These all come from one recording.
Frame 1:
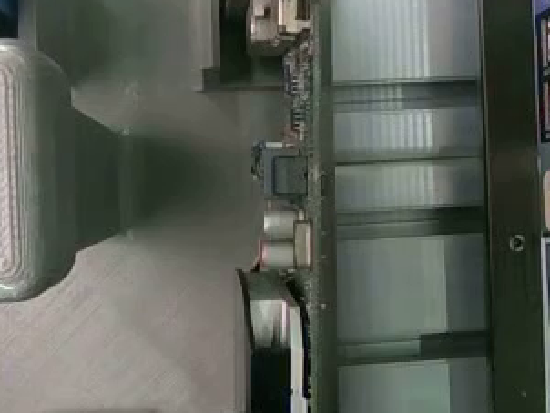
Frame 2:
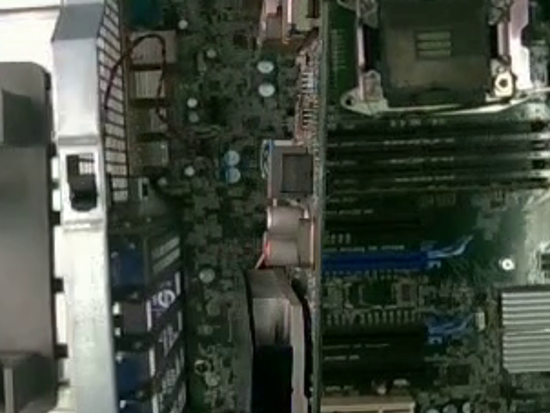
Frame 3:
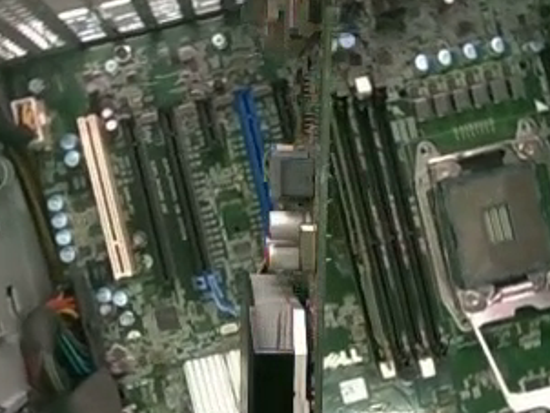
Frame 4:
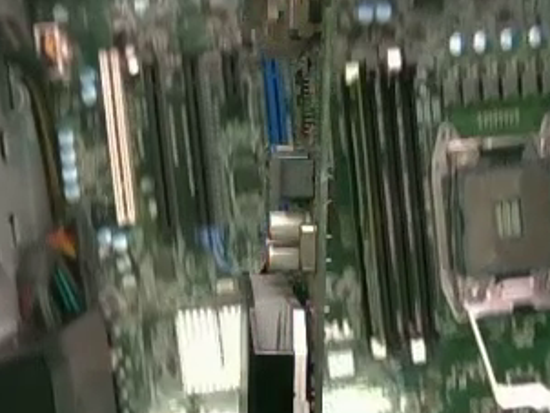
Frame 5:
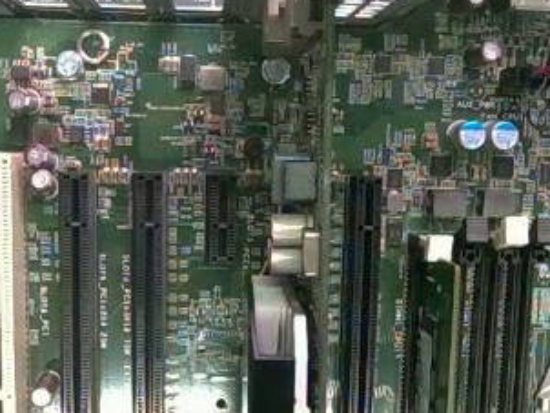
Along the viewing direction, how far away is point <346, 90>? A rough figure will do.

209 mm

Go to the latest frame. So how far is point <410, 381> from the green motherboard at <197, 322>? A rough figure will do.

67 mm

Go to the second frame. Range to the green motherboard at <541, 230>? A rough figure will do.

396 mm

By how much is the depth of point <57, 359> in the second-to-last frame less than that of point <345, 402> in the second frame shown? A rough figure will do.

118 mm

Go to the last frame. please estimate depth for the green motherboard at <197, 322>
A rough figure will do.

210 mm

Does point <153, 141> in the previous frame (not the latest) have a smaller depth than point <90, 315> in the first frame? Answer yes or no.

no

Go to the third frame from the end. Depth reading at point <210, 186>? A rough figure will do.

380 mm

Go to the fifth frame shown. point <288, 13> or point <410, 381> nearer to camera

point <288, 13>

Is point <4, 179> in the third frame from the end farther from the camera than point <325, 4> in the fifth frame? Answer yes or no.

yes

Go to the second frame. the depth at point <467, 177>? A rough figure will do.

394 mm

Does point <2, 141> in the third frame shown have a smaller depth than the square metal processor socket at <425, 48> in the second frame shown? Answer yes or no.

yes

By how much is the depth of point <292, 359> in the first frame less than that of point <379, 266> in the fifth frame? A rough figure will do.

76 mm

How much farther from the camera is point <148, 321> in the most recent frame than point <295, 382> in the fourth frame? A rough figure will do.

76 mm

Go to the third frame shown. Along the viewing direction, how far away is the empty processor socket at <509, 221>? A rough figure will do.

385 mm

